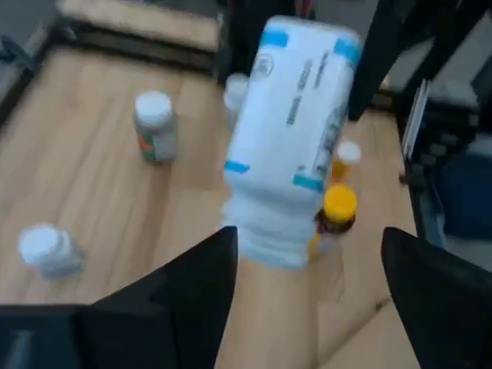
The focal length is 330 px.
A tool is carried from the white cap at (154, 111) straight over to the white bottle at (51, 254). Does it head right or left in the picture?
(a) left
(b) right
(a) left
Plotting raw top-origin pixel (x, y) centers on a standard y-up chart, which point sits nearer the chart's bottom, the white cap at (154, 111) or the white bottle at (51, 254)?
(a) the white bottle
(b) the white cap
(b) the white cap
Which direction in the camera image, left or right, would you advise sending the gripper so it ends up farther from the white bottle at (51, 254)?
(a) left
(b) right
(b) right
Would the white cap at (154, 111) survive a crop that discards the right half of the image?
(a) no
(b) yes
(b) yes
